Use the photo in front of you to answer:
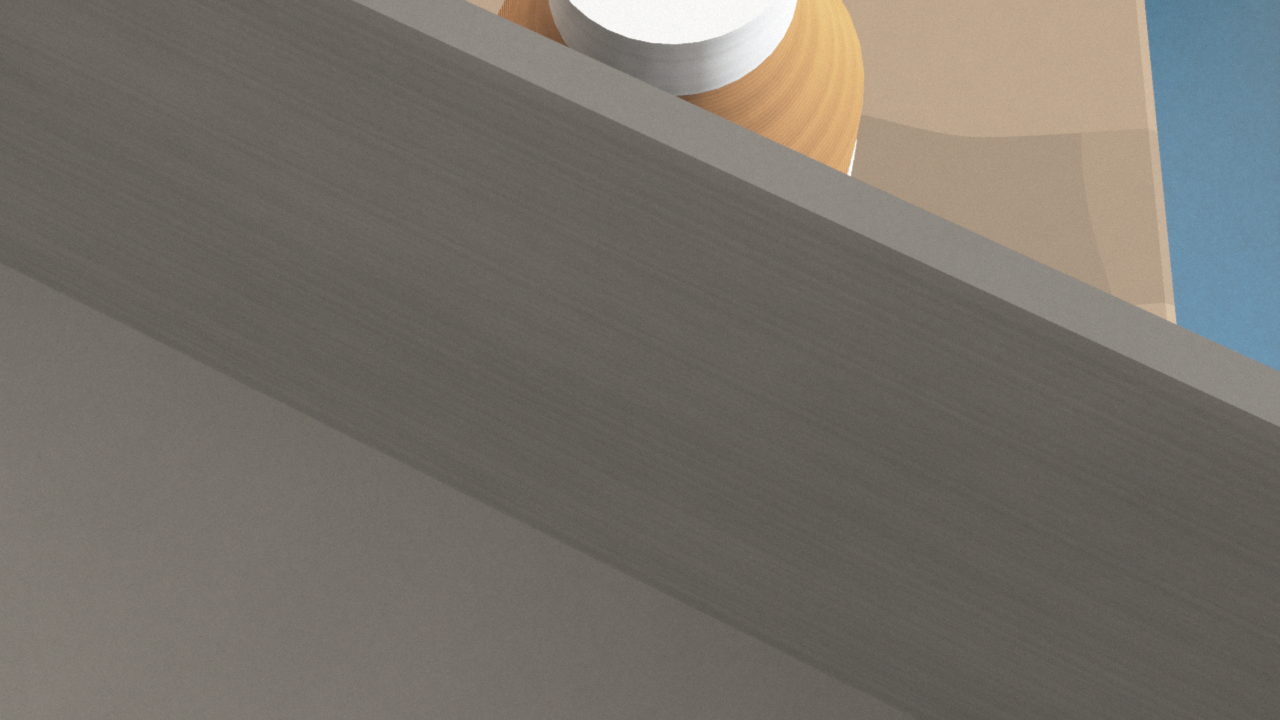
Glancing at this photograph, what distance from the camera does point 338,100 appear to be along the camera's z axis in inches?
8.70

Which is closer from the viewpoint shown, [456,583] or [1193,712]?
[1193,712]

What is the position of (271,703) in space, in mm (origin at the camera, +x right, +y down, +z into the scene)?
(-57, 53, 344)

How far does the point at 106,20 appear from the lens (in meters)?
0.234

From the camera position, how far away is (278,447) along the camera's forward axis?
0.358 metres

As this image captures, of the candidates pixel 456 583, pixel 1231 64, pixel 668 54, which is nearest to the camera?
pixel 668 54

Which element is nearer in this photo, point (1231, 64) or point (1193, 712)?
point (1193, 712)

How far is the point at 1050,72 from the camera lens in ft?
1.252

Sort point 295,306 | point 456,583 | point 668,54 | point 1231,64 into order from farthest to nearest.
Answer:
point 1231,64, point 456,583, point 295,306, point 668,54

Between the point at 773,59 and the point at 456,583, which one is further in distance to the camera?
the point at 456,583

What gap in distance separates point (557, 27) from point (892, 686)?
0.121 m

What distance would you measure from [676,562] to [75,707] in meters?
0.098

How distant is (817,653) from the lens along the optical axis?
33.5 centimetres

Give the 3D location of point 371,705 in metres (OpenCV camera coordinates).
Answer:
(-0.042, 0.054, 0.344)

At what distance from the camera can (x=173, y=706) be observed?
344 mm

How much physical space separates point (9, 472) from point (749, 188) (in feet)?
0.665

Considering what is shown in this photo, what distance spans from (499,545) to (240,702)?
0.154ft

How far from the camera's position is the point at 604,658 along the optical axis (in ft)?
1.134

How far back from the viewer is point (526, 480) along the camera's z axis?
12.84 inches

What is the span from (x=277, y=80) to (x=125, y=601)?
0.149 metres

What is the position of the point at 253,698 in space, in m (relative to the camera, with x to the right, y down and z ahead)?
(-0.060, 0.053, 0.344)

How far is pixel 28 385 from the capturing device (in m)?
0.362

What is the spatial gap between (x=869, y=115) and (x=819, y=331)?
172 millimetres
